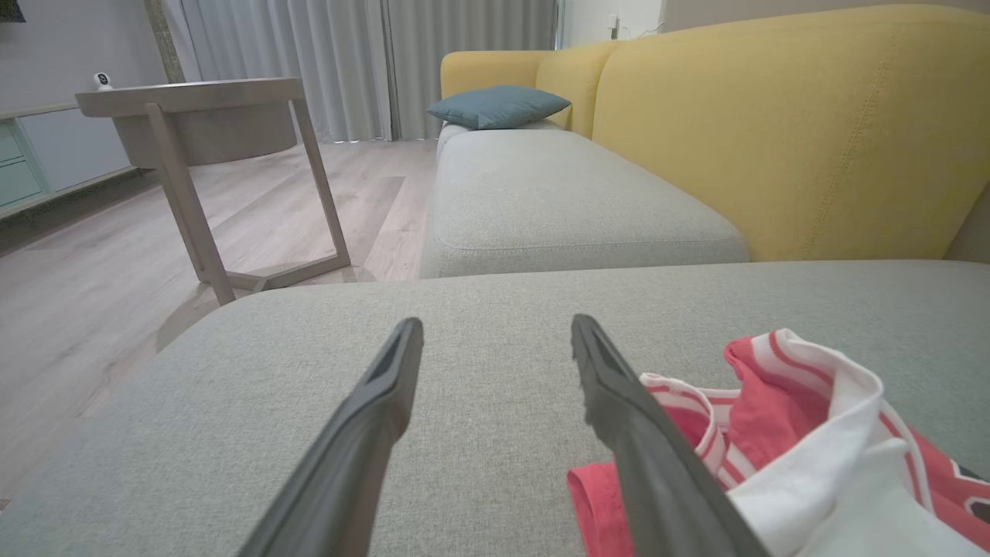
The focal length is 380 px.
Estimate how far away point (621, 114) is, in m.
1.229
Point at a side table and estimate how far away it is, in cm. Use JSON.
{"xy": [193, 116], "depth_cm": 72.8}
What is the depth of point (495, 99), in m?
1.605
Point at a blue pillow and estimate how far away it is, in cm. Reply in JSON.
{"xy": [498, 107], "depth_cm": 155.0}
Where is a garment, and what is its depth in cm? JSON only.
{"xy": [805, 449], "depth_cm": 12.2}
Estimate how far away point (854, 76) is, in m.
0.493
